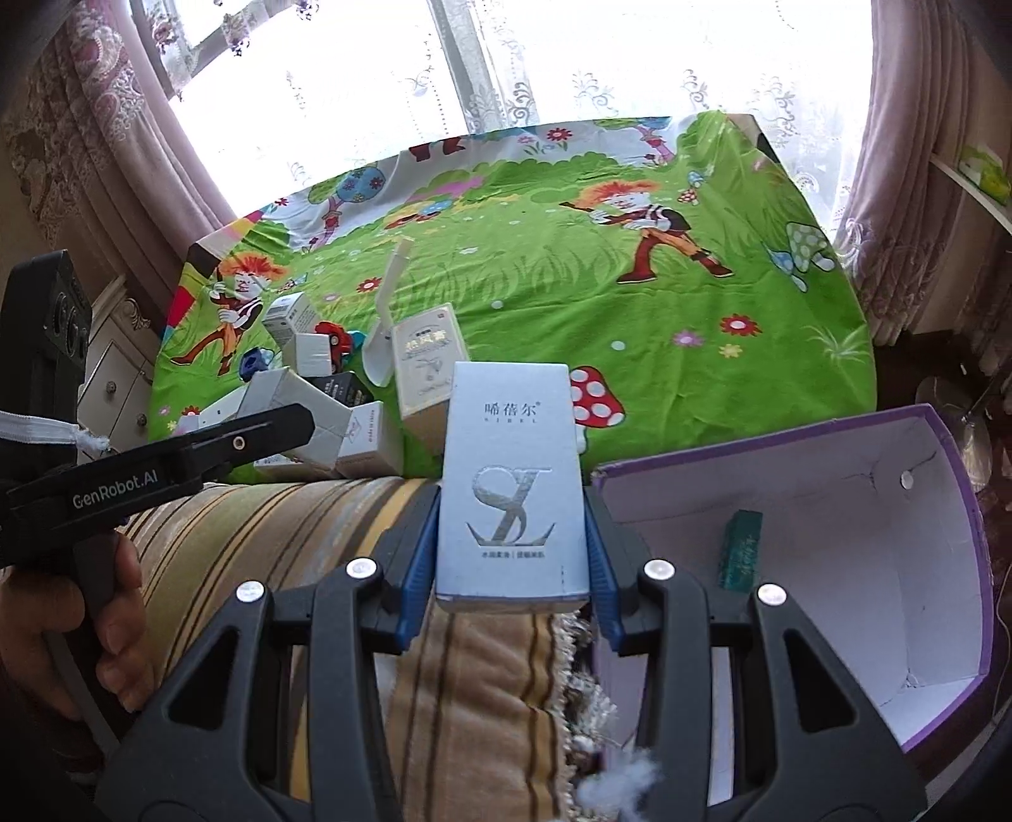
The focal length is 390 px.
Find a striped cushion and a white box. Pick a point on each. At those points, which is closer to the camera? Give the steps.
Striped cushion: at (296, 529), depth ≈ 17.1 cm
White box: at (511, 503), depth ≈ 10.5 cm
Comparison: 10.5 < 17.1
Closer to the camera: white box
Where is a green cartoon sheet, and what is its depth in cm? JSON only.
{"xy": [651, 255], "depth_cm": 35.9}
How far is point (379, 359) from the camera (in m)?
0.33
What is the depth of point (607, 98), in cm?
56.1
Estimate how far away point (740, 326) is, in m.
0.28
